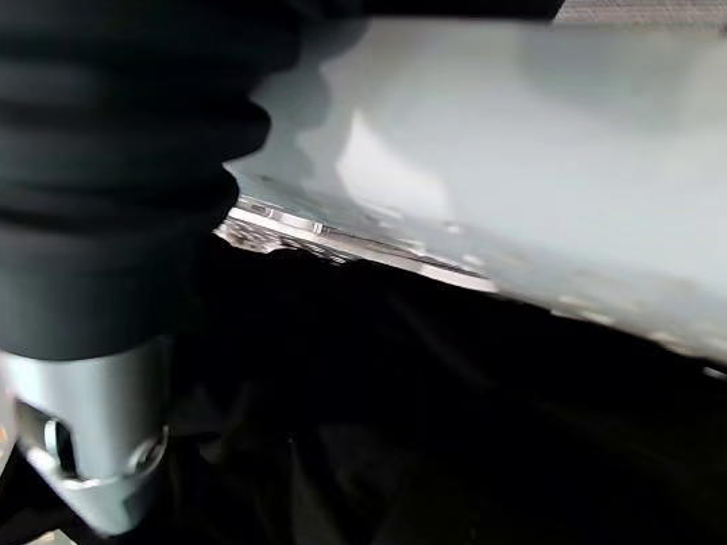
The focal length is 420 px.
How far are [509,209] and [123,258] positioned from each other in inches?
2.48

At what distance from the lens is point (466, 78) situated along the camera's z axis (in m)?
0.071

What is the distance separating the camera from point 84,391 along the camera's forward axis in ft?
0.243

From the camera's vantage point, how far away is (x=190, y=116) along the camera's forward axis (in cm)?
6.1

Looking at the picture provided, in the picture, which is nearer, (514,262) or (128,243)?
(128,243)

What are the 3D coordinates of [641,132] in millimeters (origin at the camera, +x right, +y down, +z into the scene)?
(40, -20, 63)

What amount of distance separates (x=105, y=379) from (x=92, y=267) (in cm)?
2.5

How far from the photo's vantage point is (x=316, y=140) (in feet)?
0.262

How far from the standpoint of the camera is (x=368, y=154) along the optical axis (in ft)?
0.257

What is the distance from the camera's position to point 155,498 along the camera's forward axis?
11.2cm

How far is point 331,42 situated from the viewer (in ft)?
0.182

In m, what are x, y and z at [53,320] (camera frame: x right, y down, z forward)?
(-0.048, 0.007, 0.064)

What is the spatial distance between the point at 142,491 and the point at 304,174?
0.266 feet

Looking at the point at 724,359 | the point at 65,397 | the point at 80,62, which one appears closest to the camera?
the point at 80,62

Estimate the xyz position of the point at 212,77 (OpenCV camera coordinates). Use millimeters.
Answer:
(-21, -28, 61)

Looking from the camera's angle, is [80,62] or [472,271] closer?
[80,62]

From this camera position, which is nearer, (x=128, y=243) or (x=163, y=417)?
(x=128, y=243)

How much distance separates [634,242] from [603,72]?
0.028 meters

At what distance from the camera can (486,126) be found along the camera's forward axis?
0.071 m

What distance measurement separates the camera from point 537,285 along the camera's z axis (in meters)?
0.105

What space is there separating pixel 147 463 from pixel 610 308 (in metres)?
0.109

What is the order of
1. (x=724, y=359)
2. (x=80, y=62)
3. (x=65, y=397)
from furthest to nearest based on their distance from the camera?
(x=724, y=359), (x=65, y=397), (x=80, y=62)

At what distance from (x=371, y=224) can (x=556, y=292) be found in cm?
4.8
